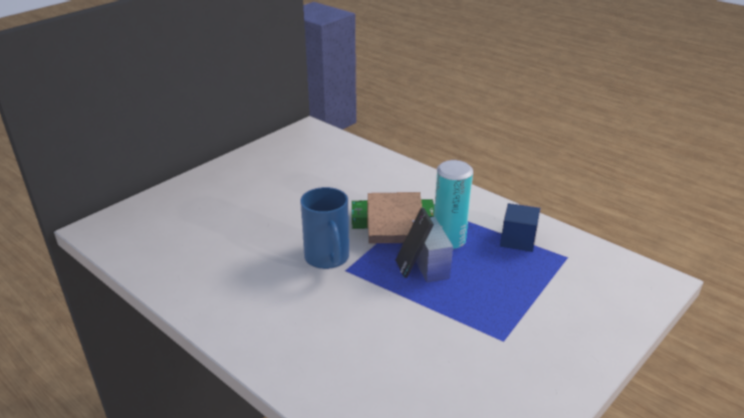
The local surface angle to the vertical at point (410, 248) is 22°.
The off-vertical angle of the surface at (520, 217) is 88°.
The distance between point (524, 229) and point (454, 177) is 5.7 inches.
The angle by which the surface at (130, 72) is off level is 90°.
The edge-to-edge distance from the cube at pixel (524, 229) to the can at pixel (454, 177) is 2.1 inches.
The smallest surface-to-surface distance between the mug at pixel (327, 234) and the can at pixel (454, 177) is 5.3 inches.
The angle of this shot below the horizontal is 33°.
